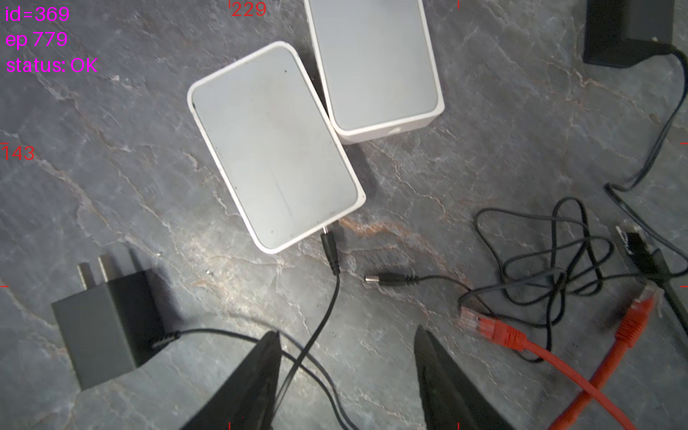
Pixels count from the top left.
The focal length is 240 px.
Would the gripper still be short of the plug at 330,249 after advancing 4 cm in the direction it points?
yes

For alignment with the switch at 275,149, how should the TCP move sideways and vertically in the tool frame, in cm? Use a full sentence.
Move 4.1 cm left and 5.2 cm up to align with the switch at 275,149.

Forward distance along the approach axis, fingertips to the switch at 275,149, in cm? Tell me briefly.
8.0 cm along the approach axis.

